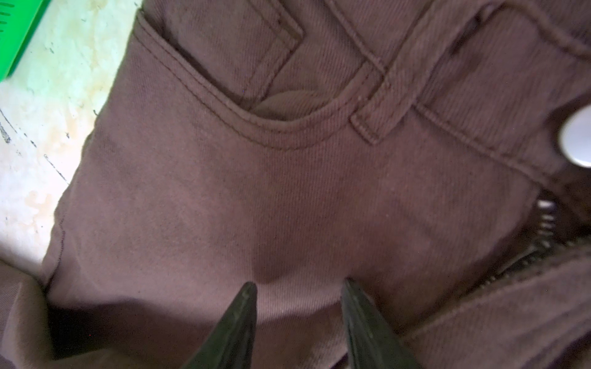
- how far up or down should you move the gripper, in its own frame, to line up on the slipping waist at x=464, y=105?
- Shift 7.8 centimetres up.
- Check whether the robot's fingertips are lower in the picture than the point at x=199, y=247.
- Yep.
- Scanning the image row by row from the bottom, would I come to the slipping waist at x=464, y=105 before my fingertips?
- Nope.
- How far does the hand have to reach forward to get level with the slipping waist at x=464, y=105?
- Still 1.7 centimetres.
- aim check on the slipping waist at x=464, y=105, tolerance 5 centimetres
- Nope
